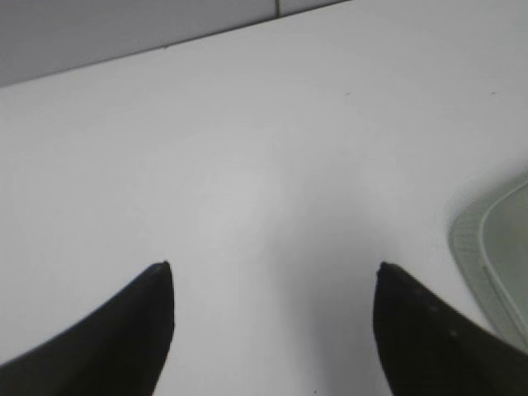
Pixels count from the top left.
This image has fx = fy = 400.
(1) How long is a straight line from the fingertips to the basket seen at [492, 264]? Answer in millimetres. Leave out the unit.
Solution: 237
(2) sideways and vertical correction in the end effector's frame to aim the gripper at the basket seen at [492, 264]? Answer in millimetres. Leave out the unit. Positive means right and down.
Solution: [160, 86]
